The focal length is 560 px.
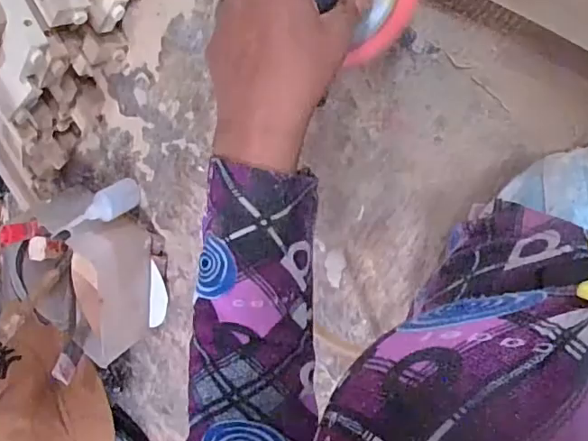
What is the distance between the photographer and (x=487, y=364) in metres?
0.161

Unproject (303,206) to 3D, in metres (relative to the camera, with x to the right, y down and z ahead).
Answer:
(0.005, -0.007, 0.307)

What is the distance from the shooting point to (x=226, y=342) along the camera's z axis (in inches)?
11.55

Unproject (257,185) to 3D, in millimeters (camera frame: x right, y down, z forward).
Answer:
(-19, -18, 278)

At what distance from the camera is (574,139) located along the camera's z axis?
1.143 feet

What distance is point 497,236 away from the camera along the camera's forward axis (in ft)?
0.995

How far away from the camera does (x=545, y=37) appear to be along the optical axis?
0.338 m

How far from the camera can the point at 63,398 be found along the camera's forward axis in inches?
25.63

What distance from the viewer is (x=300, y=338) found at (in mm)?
313

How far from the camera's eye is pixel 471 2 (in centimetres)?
36.3

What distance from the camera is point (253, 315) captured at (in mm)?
288

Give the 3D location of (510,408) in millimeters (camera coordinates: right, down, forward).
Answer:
(61, 54, 144)
